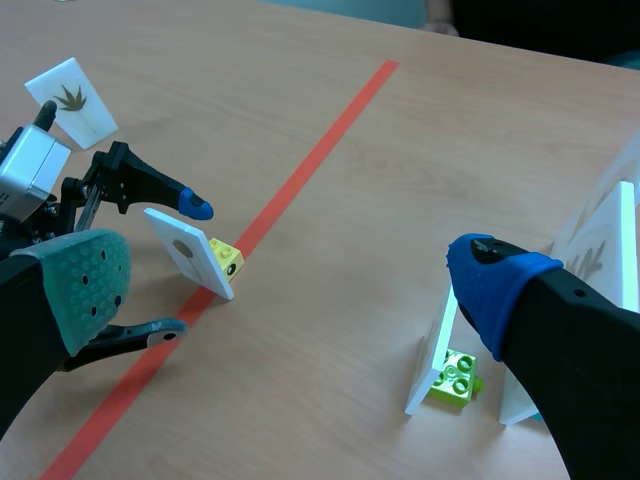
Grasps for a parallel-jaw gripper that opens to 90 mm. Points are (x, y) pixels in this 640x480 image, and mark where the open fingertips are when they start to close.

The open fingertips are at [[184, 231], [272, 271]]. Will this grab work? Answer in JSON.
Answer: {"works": false, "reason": "finger_hits_object"}

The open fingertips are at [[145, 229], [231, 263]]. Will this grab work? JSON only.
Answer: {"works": true}

